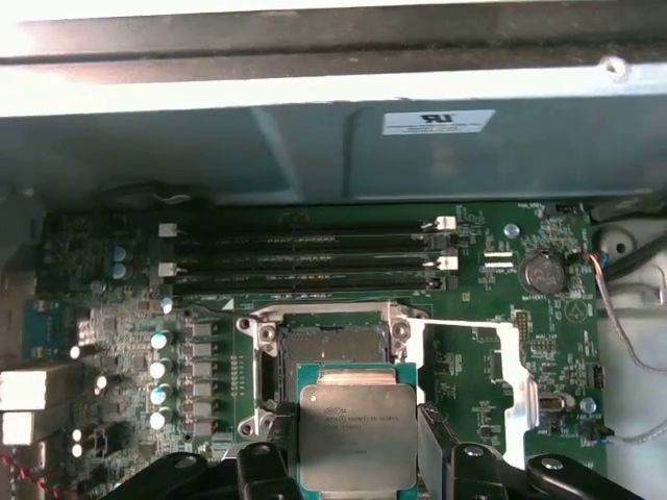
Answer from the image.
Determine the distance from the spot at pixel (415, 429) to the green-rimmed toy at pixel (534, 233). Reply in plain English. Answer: I can't find the green-rimmed toy in this picture.
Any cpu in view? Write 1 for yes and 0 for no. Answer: 1
